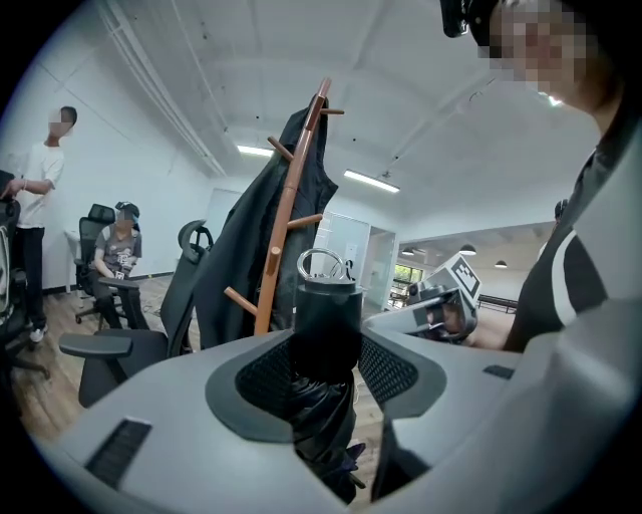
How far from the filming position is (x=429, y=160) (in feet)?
8.54

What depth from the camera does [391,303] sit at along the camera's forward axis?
428.5cm

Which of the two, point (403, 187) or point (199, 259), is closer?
point (199, 259)

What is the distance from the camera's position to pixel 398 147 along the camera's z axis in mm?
2581

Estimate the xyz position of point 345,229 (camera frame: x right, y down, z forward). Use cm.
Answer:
(62.4, -72.5, 399.1)

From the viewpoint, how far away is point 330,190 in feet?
1.47

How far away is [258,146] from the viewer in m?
2.63

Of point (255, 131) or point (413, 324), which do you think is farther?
point (255, 131)

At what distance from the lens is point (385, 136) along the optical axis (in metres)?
2.44

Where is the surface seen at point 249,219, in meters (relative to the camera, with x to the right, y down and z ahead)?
(-0.185, -0.094, 0.357)

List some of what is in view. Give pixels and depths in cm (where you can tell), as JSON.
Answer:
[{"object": "umbrella", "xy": [326, 335], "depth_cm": 7.7}, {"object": "coat stand", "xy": [285, 217], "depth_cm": 33.9}, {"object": "ring", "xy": [324, 265]}]

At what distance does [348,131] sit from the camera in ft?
8.37

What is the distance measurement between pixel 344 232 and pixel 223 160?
367.9 centimetres

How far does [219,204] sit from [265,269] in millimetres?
4122

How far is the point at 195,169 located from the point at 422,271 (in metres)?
7.05

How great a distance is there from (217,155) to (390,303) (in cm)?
616.2

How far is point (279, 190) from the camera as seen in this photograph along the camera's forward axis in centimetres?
34.9

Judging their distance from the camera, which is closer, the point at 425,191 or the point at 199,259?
the point at 199,259
